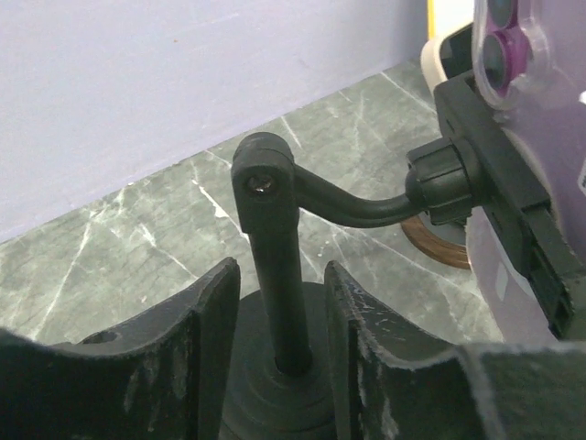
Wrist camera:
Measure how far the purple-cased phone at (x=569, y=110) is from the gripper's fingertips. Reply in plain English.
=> Distance from the fingertips to the purple-cased phone at (x=569, y=110): 10.1 centimetres.
